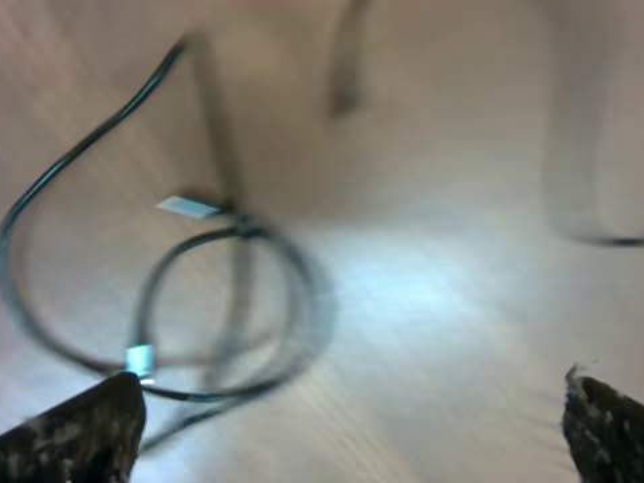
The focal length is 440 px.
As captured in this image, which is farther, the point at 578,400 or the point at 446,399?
the point at 446,399

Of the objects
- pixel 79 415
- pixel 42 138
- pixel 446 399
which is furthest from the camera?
pixel 446 399

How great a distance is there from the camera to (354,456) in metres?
0.31

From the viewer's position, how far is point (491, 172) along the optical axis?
0.29 metres

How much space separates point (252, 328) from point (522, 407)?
0.21m

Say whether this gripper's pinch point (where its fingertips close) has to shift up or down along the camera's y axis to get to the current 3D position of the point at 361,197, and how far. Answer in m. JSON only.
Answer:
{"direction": "up", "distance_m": 0.063}

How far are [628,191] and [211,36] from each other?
0.983 feet

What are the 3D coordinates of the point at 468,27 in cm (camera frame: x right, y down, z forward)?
(9.5, -13.8, 27.3)

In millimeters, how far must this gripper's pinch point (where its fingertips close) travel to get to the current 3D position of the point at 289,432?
236

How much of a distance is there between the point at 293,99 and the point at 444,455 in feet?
0.90

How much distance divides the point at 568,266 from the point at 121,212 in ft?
1.00

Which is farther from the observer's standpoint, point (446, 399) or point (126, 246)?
point (446, 399)

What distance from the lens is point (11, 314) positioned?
0.940ft

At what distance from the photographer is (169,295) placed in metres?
0.29

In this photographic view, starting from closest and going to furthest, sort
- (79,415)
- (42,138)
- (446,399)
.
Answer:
(79,415) < (42,138) < (446,399)

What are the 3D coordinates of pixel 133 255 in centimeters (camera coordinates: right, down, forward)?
(-11.8, 0.9, 28.5)

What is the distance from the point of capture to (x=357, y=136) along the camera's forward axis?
0.919ft

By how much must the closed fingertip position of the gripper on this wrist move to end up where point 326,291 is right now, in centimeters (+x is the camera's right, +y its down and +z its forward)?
(-0.3, 0.0, 19.8)

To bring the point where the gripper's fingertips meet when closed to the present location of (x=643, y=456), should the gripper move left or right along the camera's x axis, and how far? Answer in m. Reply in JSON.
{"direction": "right", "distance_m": 0.044}

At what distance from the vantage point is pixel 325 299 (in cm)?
29.4

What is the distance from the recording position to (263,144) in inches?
10.95

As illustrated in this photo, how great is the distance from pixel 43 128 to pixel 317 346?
0.22 meters

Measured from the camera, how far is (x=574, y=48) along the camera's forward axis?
278mm

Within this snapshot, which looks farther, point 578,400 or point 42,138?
point 42,138

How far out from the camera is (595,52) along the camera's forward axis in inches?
10.96

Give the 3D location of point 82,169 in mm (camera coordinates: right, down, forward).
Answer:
(-145, -44, 276)

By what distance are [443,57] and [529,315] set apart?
0.620 feet
